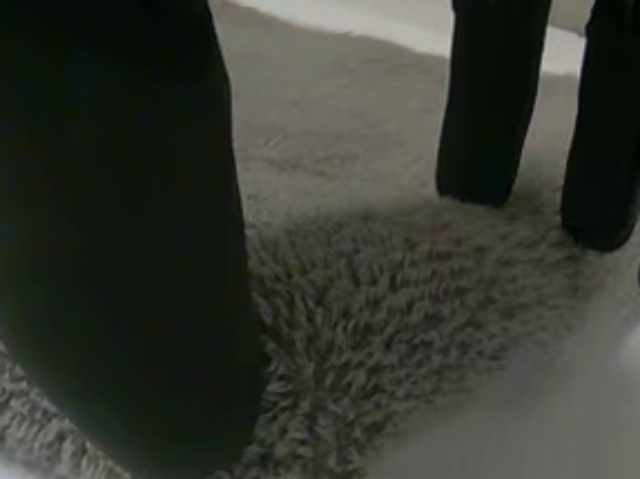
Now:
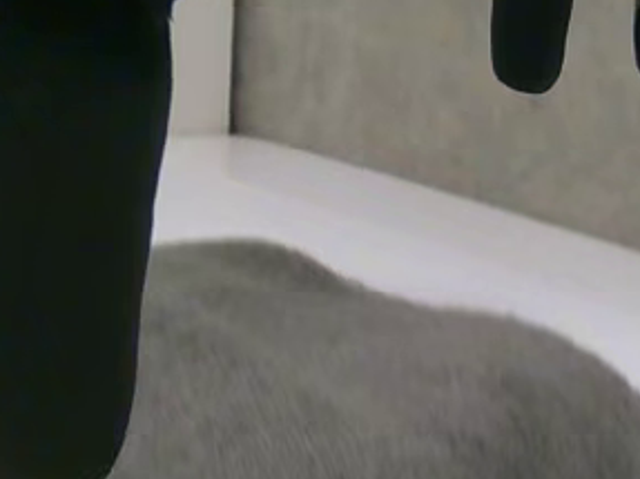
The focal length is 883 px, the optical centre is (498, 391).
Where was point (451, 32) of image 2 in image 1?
out of view
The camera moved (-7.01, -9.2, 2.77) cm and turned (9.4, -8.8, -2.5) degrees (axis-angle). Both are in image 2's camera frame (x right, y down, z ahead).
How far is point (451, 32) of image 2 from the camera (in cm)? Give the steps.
Match in image 1: out of view, so can't triangulate
Depth ≈ 76.1 cm
